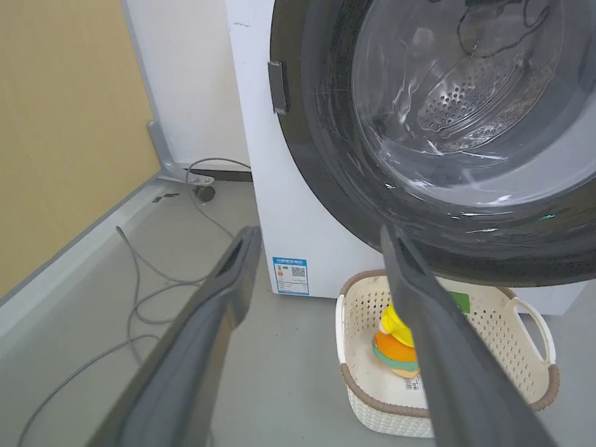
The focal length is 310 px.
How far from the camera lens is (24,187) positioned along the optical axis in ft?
2.353

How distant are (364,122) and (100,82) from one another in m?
0.803

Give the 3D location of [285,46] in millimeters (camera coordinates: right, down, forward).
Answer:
(-15, -210, 356)

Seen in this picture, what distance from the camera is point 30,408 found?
580 millimetres

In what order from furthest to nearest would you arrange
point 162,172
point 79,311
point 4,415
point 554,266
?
point 162,172 > point 79,311 > point 4,415 > point 554,266

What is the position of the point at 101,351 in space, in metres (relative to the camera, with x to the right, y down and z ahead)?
(-0.408, 0.266, 0.667)

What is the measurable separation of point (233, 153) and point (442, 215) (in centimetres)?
86.6

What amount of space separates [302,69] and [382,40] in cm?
11.3

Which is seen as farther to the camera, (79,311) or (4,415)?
(79,311)

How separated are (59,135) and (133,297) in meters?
0.436

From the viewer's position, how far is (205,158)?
116.6cm

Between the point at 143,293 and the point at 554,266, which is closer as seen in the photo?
the point at 554,266

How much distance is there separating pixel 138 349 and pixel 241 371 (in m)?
0.232

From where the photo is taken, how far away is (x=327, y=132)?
16.37 inches

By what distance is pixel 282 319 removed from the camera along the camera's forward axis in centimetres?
68.0

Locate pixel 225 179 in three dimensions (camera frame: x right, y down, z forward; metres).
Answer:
(-0.278, -0.169, 1.208)

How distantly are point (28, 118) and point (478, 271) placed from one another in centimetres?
94.9

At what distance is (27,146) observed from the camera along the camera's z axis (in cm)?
71.0

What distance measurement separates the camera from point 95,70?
839mm

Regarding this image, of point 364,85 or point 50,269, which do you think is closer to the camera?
point 364,85

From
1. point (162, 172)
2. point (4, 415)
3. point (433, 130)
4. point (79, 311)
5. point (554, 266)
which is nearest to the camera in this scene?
point (554, 266)

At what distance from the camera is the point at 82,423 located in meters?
0.550

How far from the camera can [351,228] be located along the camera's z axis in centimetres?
47.8
